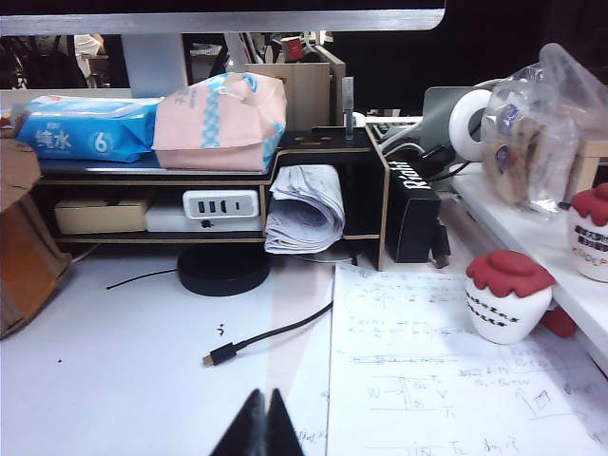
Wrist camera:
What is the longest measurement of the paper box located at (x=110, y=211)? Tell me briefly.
close to 93 mm
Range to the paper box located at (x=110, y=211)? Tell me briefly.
Somewhere near 458 mm.
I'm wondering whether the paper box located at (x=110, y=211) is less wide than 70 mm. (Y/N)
Y
